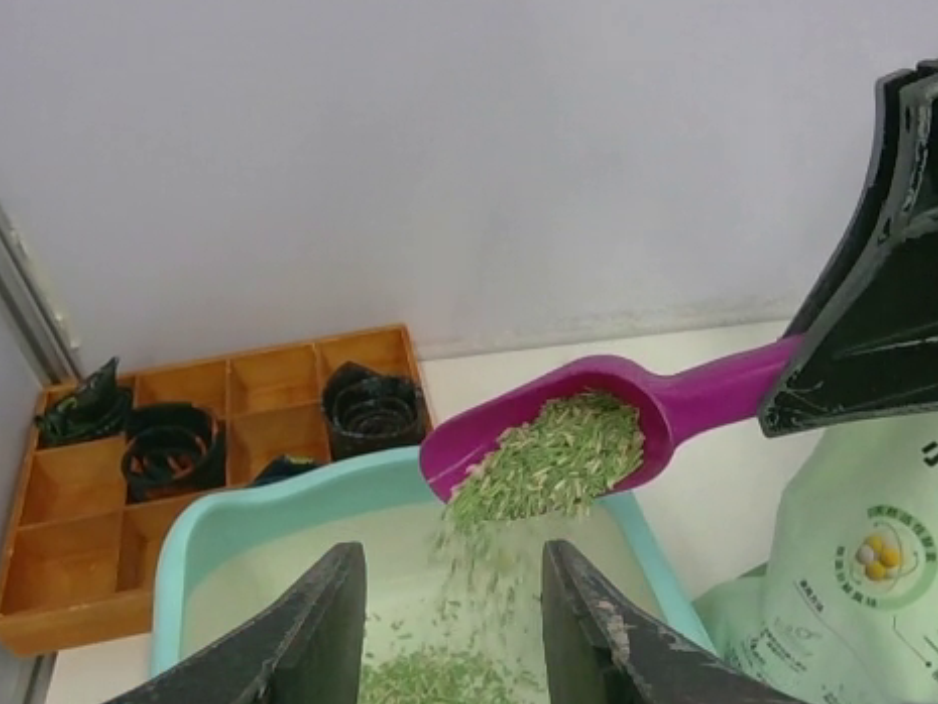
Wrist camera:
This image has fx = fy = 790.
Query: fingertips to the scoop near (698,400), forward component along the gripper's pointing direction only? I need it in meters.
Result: It's 0.125 meters.
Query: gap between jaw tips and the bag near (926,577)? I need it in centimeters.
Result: 29.8 centimeters from the fingertips.
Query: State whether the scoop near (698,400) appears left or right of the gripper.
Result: Easy: right.
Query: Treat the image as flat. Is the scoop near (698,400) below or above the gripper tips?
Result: In the image, the scoop near (698,400) is above the gripper tips.
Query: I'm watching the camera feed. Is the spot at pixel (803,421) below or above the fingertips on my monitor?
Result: In the image, the spot at pixel (803,421) is above the fingertips.
